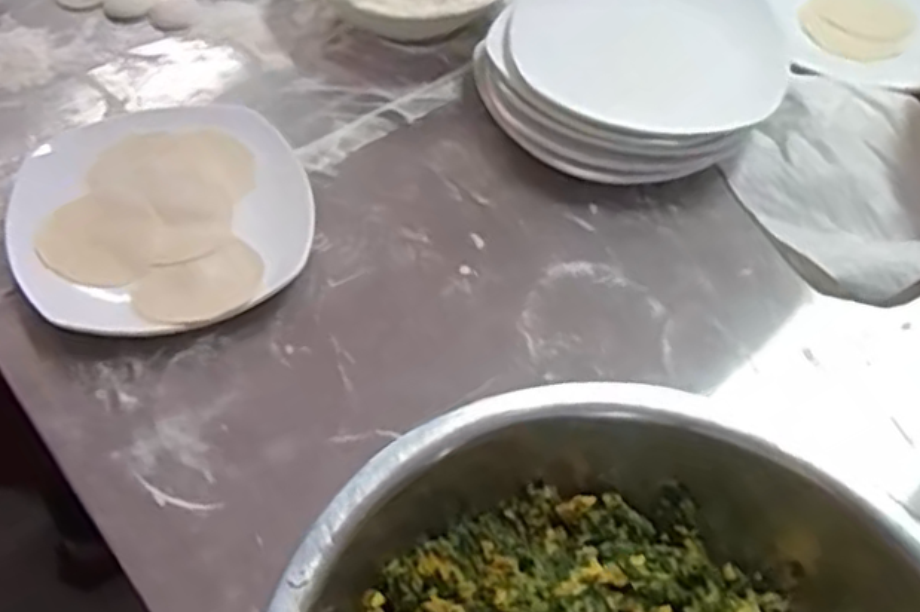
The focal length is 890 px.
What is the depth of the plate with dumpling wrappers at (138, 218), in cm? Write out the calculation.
Opposite edges: (4, 220), (315, 220)
Real size ~ 19.6 cm
Size in pixels = 315 - 4 = 311 px
Distance = focal length * real size / size in pixels = 890 * 19.6 / 311 = 56.1 cm
